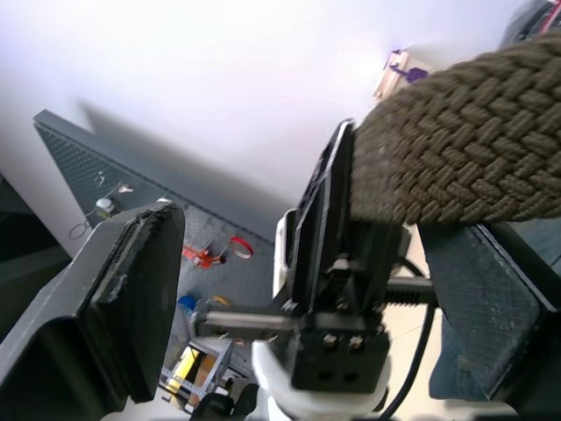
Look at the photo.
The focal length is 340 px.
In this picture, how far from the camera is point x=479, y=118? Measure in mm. 66 millimetres
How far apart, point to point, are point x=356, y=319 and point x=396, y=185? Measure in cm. 6.5 centimetres
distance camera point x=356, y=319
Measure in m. 0.124 metres
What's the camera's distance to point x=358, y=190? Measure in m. 0.100 metres
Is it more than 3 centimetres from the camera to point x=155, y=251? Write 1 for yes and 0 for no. 1
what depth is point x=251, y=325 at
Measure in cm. 13.3 centimetres
